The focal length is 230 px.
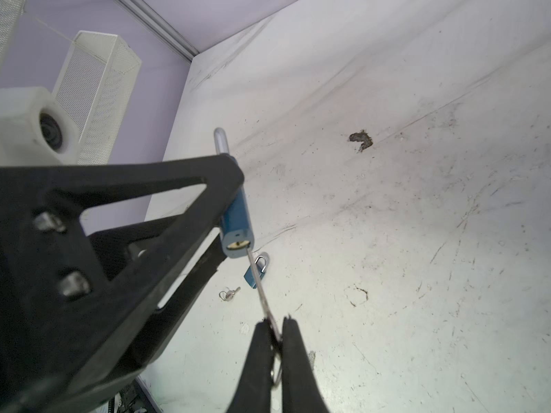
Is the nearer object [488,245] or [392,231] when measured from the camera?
[488,245]

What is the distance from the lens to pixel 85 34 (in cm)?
43.3

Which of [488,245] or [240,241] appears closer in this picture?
[240,241]

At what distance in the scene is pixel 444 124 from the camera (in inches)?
9.18

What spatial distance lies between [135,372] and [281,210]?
0.830 feet

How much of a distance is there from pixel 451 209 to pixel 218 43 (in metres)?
0.636

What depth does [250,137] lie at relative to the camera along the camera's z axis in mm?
414

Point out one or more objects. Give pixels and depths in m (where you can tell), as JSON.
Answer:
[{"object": "padlock", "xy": [237, 221], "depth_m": 0.097}, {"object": "silver key", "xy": [261, 286]}, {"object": "brass keyhole", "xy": [238, 245], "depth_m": 0.108}]

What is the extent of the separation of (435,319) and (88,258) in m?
0.250

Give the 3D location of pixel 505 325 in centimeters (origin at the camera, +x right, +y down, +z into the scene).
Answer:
(17.5, 8.5, 17.9)

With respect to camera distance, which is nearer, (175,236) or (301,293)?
(175,236)

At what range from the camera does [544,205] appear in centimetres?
18.0

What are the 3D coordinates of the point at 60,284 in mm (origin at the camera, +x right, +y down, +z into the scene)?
(-56, 19, 60)

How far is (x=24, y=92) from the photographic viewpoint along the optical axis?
0.364 feet

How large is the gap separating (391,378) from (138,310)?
0.777 ft

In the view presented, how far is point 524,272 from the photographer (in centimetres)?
17.9

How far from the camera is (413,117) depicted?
0.830 ft

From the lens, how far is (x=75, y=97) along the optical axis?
477 millimetres
